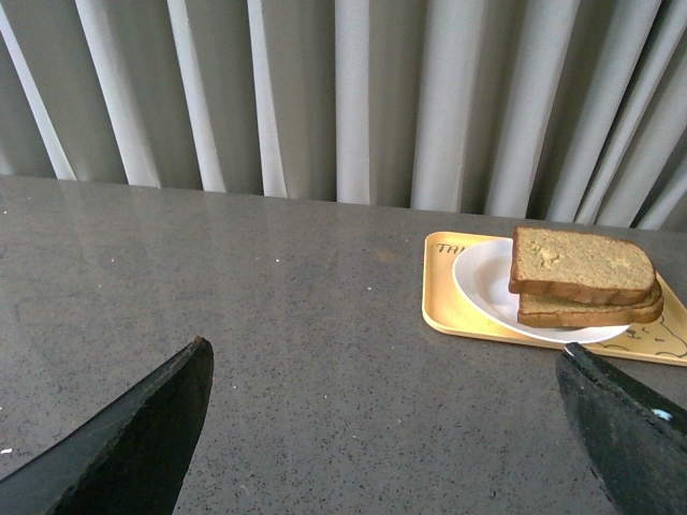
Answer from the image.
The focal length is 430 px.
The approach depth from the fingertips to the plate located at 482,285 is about 35.7 cm.
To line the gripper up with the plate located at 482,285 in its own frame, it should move 16.0 cm to the right and 21.3 cm down.
